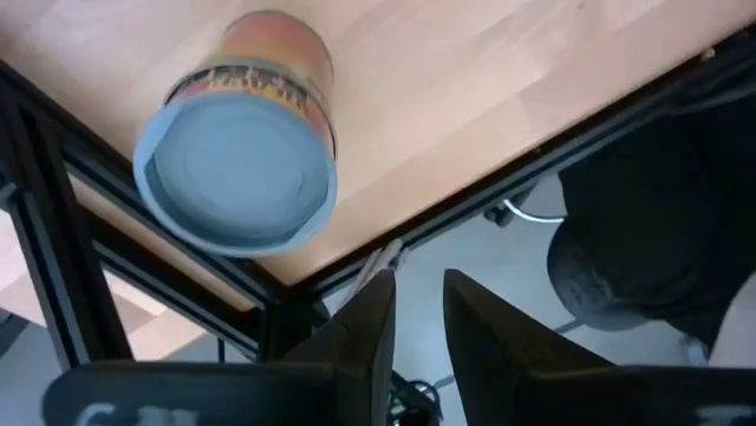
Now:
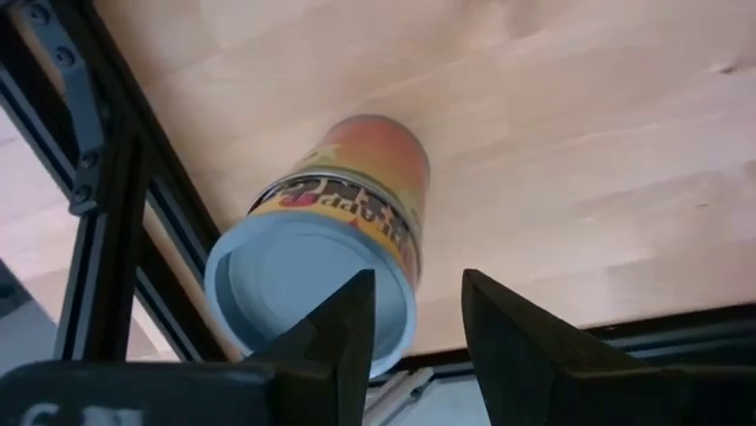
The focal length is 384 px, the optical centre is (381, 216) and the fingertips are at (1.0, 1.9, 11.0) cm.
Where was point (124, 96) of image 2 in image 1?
out of view
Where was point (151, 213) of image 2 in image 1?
[83, 187]
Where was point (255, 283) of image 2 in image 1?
[186, 176]
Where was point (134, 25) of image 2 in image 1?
out of view
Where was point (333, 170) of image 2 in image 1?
[222, 60]
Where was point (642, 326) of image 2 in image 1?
[561, 137]
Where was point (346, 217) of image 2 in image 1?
[238, 89]
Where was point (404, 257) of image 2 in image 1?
[307, 113]
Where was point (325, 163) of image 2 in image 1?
[214, 57]
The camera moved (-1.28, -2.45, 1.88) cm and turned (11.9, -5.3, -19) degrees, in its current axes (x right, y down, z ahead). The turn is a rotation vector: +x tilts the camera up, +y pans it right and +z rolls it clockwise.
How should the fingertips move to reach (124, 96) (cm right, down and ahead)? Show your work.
Match in image 1: out of view, so can't triangulate
Depth ≈ 22.4 cm
Right of the camera ≈ -15.2 cm
Down from the camera ≈ -7.1 cm
From the fingertips = (right, down, depth) - fingertips = (-15.2, -7.1, 22.4) - (1.0, 1.9, 11.0) = (-16.2, -9.0, 11.4) cm
If I closed now, would that point be between the fingertips? no
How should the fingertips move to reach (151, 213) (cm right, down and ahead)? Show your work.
Match in image 1: (83, 187)
Lens distortion: small
Corrected for the turn = (83, 187) rotated by (-11.9, 5.3, 19) degrees = (151, 182)
Shift in y = 182 - 213 = -31 px
Pixels from centre = 182 - 216 = -34 px
Depth = (focal length * move down - pixels from centre * move ahead) / shift = (384 * (-2.45) - (-34) * 1.88) / (-31) = (-940.8 - (-63.92)) / (-31) = -876.88 / (-31) = 28.3 cm
Right of the camera ≈ -17.1 cm
Down from the camera ≈ -0.3 cm
From the fingertips = (right, down, depth) - fingertips = (-17.1, -0.3, 28.3) - (1.0, 1.9, 11.0) = (-18.1, -2.2, 17.3) cm
If I closed now, would that point be between the fingertips? no
